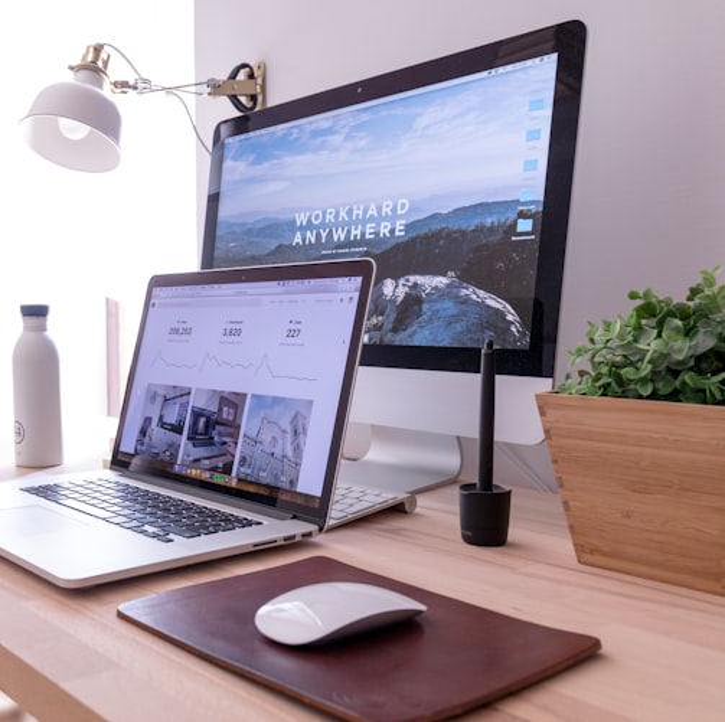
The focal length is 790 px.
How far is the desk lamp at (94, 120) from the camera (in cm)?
125.7
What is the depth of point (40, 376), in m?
1.091
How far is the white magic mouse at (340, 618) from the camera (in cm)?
47.1
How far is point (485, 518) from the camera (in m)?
0.721
